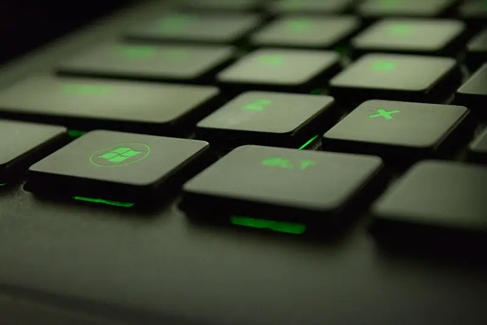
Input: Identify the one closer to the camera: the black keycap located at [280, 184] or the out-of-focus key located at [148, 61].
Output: Closer: the black keycap
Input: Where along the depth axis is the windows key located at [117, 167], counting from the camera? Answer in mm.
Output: The windows key located at [117, 167] sits about 105 millimeters away.
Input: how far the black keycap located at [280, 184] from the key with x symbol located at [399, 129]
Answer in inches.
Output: Looks like 0.6 inches.
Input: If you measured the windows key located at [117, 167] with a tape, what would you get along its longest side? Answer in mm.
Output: I make the windows key located at [117, 167] about 18 millimeters.
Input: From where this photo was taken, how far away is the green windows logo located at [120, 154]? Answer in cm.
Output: That's 10.8 centimeters.
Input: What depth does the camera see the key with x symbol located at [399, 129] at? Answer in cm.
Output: The key with x symbol located at [399, 129] sits about 10.5 centimeters away.
